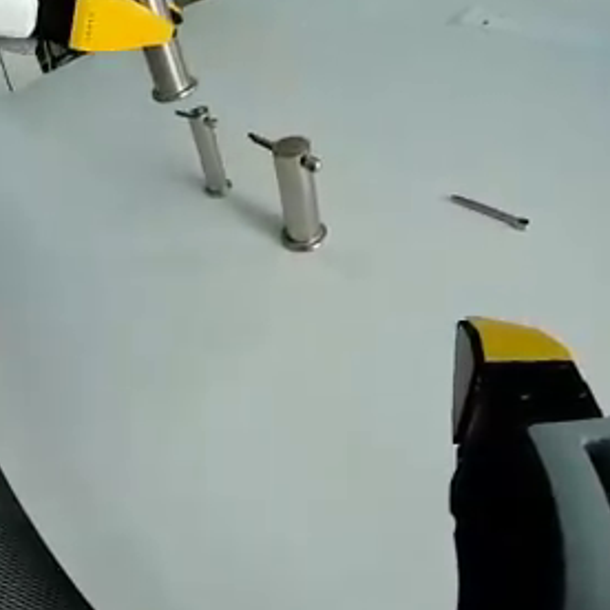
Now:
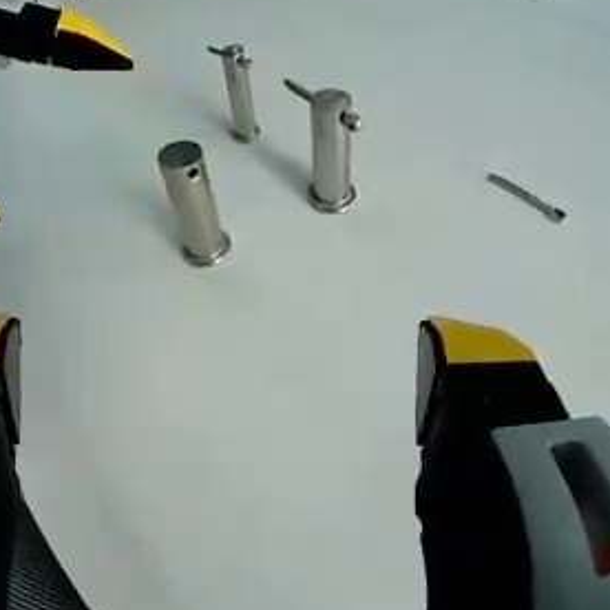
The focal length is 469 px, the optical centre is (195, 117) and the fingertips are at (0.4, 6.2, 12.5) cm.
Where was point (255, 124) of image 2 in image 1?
[226, 179]
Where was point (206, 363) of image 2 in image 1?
[192, 395]
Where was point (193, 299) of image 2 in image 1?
[171, 337]
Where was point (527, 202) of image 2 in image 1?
[490, 216]
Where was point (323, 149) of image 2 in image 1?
[290, 193]
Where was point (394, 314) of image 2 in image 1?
[370, 337]
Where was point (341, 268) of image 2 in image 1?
[315, 300]
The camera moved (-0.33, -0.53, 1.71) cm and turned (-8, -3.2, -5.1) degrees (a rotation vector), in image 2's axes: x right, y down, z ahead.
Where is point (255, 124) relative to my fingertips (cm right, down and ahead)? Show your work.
Match in image 1: (226, 179)
Lens distortion: small
Corrected for the turn = (226, 179) rotated by (8, 3.2, 5.1) degrees = (249, 117)
Shift in y = 117 - 124 = -7 px, too small to triangulate
Estimated depth ≈ 29.9 cm
Right of the camera = (x - centre x) * depth / focal length = (255 - 195) * 29.9 / 469 = 3.8 cm
Down from the camera = (y - centre y) * depth / focal length = (124 - 117) * 29.9 / 469 = 0.4 cm
Offset = (right, down, depth) - fingertips = (3.8, 0.4, 29.9) - (0.4, 6.2, 12.5) = (3.4, -5.8, 17.4) cm
If I closed now, would that point be between the fingertips? no
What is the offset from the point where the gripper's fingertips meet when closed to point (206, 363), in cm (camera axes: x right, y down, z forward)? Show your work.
Match in image 1: (192, 395)
Lens distortion: too large to triangulate
Estimated depth ≈ 18.2 cm
Right of the camera ≈ 0.5 cm
Down from the camera ≈ 10.6 cm
Offset = (right, down, depth) - fingertips = (0.5, 10.6, 18.2) - (0.4, 6.2, 12.5) = (0.1, 4.4, 5.7) cm
If I closed now, would that point be between the fingertips? no
